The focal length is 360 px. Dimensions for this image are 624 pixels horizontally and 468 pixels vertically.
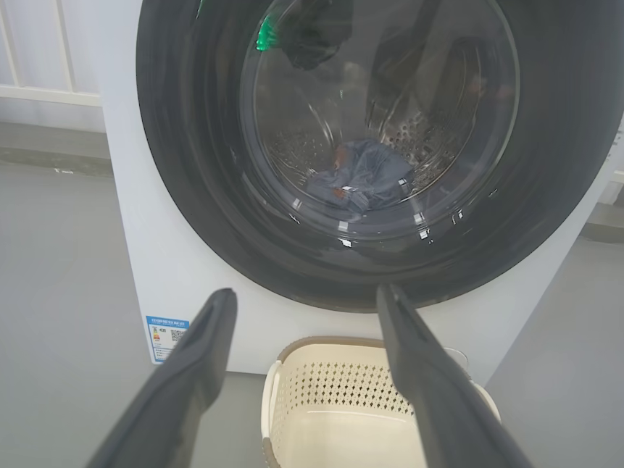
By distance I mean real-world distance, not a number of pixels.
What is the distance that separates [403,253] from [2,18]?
4.744 ft

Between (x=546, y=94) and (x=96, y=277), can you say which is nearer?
(x=546, y=94)

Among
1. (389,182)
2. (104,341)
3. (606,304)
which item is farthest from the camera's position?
(606,304)

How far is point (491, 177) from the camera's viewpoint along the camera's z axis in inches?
16.75

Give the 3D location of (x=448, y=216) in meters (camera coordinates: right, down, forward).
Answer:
(0.180, -0.022, 0.459)

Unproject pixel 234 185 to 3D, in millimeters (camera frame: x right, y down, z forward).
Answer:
(-89, -56, 422)

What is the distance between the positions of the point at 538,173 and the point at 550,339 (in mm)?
636

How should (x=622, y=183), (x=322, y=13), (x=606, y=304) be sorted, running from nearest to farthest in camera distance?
1. (x=322, y=13)
2. (x=606, y=304)
3. (x=622, y=183)

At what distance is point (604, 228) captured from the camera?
52.08 inches

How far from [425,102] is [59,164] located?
1.330 metres

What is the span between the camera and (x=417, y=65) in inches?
15.10

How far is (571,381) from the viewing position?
0.713 m

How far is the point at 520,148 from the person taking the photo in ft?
1.289

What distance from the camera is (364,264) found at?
0.462m

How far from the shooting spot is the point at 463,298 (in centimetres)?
51.6

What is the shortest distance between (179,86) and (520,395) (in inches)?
30.76

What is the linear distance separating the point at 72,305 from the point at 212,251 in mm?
469

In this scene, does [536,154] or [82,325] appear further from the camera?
[82,325]

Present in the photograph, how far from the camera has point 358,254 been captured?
46.2 cm

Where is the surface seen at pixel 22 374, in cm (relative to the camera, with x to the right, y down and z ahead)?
(-49.7, 24.0, 58.4)

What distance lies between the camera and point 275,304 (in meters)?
0.532

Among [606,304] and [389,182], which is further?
[606,304]

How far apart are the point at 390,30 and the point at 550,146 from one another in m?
0.209
